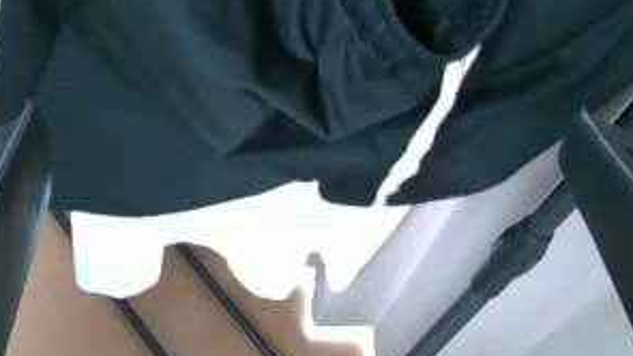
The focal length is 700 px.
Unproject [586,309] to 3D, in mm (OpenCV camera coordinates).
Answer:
(336, 164, 899)

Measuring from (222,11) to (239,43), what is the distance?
0.024 meters

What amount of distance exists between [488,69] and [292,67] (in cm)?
16.7

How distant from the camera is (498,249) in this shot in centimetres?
55.6

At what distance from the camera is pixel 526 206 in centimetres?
79.1

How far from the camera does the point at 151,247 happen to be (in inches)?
35.47

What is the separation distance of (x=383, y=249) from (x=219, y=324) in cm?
45.6

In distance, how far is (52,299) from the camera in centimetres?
125.2

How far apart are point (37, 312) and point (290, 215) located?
2.130ft

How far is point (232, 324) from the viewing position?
1.304 meters

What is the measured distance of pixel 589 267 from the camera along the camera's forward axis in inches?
33.25

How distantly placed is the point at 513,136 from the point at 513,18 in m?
0.140

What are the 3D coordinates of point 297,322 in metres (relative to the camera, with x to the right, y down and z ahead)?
(-0.040, 0.276, 1.339)

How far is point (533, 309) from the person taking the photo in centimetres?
95.5

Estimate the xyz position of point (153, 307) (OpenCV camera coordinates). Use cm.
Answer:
(-30.8, 24.2, 128.2)

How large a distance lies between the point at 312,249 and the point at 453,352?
33.5 centimetres

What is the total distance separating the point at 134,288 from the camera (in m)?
0.963

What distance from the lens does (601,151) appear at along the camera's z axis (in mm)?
135
